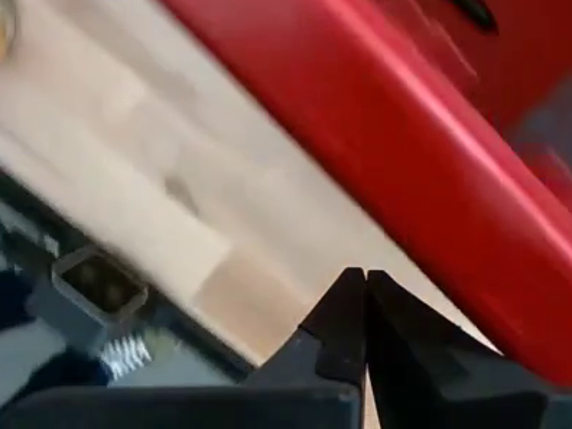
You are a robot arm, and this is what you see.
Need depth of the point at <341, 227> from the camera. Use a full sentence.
The distance between the lens and the point at <341, 227> is 27.3 cm.
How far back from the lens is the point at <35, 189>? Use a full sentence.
From the lens, the point at <35, 189> is about 29.8 cm away.
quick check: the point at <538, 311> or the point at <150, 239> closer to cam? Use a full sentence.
In the depth comparison of the point at <538, 311> and the point at <150, 239>, the closer one is the point at <538, 311>.
